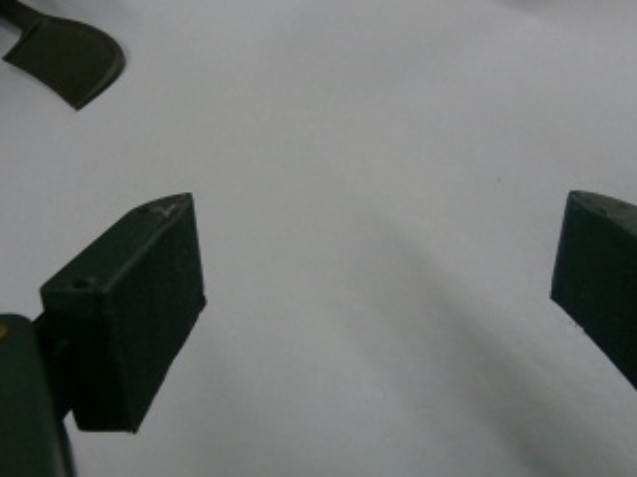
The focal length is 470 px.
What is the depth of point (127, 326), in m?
0.073
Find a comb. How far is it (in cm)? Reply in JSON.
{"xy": [63, 54], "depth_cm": 30.9}
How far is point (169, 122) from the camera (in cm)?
24.5
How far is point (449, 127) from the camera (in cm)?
19.2
